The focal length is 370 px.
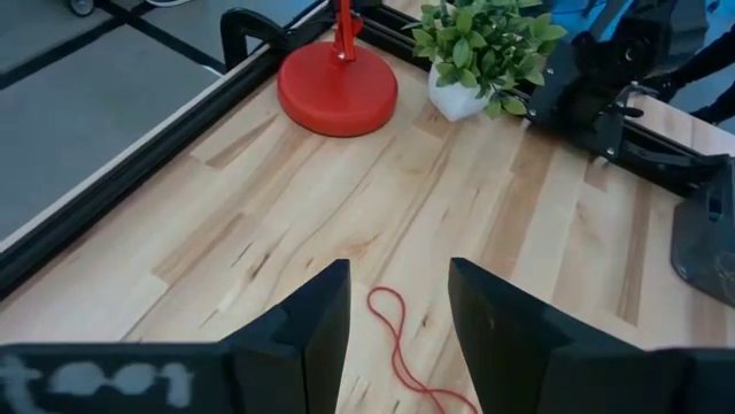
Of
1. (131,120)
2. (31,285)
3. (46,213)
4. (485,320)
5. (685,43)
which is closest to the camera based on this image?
(485,320)

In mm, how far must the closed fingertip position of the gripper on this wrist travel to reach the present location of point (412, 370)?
236

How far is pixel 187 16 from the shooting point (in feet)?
6.063

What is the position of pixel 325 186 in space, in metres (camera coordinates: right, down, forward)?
(-0.047, -0.026, 0.397)

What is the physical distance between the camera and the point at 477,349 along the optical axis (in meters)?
0.086

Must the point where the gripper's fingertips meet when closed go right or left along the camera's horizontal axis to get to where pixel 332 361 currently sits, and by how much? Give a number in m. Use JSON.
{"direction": "left", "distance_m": 0.018}

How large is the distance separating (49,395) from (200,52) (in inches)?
78.80

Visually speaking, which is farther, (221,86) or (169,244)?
(221,86)

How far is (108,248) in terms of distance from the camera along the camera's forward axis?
32.6cm

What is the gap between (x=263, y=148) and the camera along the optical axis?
0.411 meters

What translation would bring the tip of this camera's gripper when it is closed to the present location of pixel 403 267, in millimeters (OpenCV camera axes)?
(23, 36, 253)

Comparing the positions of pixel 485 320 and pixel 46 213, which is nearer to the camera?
pixel 485 320

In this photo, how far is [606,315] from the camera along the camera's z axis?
370mm

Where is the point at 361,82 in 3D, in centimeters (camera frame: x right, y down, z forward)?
(-1.1, -15.7, 45.4)

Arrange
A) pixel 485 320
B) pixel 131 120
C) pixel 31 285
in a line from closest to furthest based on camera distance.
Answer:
1. pixel 485 320
2. pixel 31 285
3. pixel 131 120

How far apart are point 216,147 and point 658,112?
2.108 ft

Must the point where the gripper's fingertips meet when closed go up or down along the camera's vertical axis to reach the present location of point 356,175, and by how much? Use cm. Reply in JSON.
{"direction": "up", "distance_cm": 5.8}

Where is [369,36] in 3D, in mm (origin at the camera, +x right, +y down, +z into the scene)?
(-1, -250, 532)

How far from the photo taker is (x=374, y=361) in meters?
0.312

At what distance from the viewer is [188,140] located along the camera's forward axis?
39.9 cm

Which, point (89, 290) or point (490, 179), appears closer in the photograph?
point (89, 290)

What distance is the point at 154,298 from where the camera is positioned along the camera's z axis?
0.310m

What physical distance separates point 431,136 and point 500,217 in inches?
5.16

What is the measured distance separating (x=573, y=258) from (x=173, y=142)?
0.442m

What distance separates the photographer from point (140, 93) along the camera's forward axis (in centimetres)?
153.1

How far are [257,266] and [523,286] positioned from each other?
0.851 ft

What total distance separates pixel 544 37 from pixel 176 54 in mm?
1770
